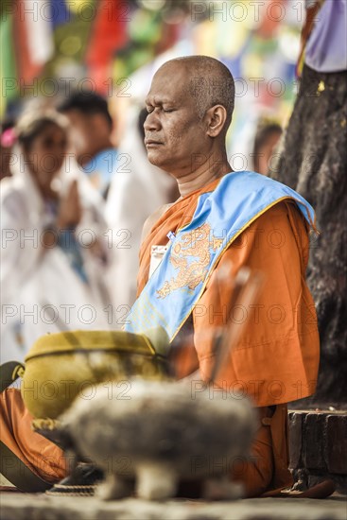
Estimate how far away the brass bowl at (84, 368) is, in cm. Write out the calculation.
Opposite edges: (25, 406), (162, 354)
Real size ~ 39.3 cm
Size in the image = sqrt((162 - 25)**2 + (406 - 354)**2) = 147 px
Focal length ~ 1830 px
Distance from the camera = focal length * real size / size in the image = 1830 * 39.3 / 147 = 489.2 cm
